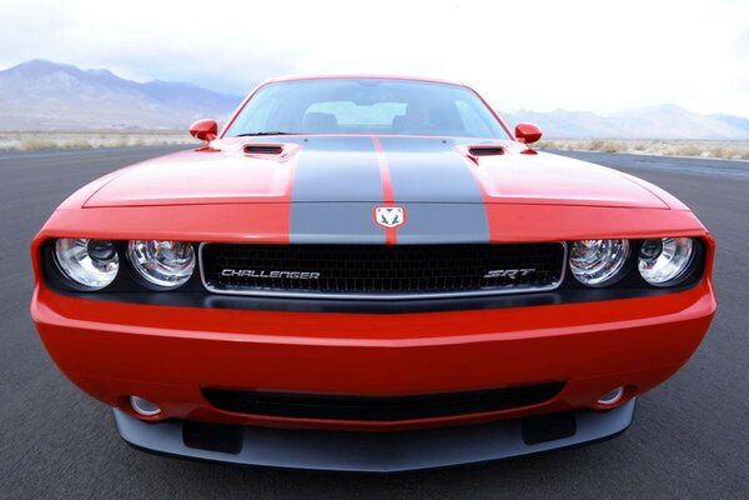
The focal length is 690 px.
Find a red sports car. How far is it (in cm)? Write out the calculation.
Pixel: (371, 285)
Opposite edges: (36, 285), (710, 285)
Span in the image = 710 - 36 = 674 px
True span ≈ 182.3 cm
Distance from the camera = focal length · true span / span in the image = 690 · 182.3 / 674 = 186.6 cm
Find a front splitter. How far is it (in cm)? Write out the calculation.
Pixel: (376, 444)
Opposite edges: (125, 440), (631, 421)
Span in the image = √((631 - 125)² + (440 - 421)²) = 506 px
True span ≈ 142.6 cm
Distance from the camera = focal length · true span / span in the image = 690 · 142.6 / 506 = 194.5 cm
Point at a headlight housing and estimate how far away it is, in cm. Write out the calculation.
Pixel: (162, 261)
Opposite edges: (127, 254), (194, 269)
Span in the image = √((194 - 127)² + (269 - 254)²) = 69 px
True span ≈ 18.4 cm
Distance from the camera = focal length · true span / span in the image = 690 · 18.4 / 69 = 184.0 cm
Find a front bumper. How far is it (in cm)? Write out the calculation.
Pixel: (366, 355)
Opposite edges: (51, 355), (695, 345)
Span in the image = √((695 - 51)² + (355 - 345)²) = 644 px
True span ≈ 166.8 cm
Distance from the camera = focal length · true span / span in the image = 690 · 166.8 / 644 = 178.7 cm
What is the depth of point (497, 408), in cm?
192.2
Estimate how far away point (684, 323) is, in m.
1.92
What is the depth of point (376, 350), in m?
1.73
